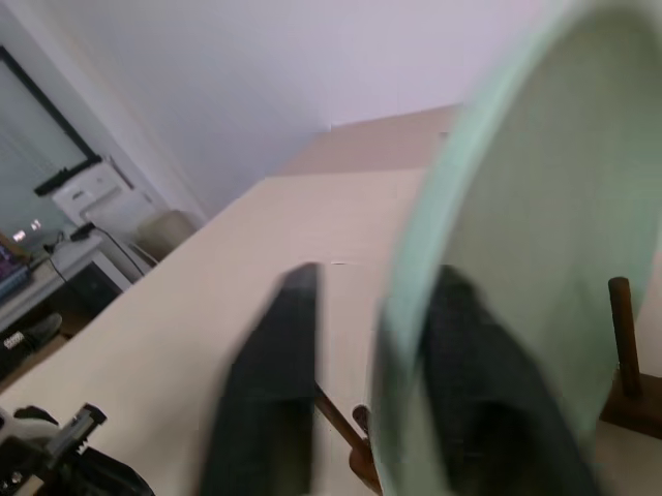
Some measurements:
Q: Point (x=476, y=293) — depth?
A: 7.6 cm
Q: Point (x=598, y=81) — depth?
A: 13.5 cm
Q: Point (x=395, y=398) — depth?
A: 7.6 cm
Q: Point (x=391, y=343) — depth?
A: 7.5 cm
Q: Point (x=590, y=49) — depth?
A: 12.5 cm
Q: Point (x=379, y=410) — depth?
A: 7.9 cm
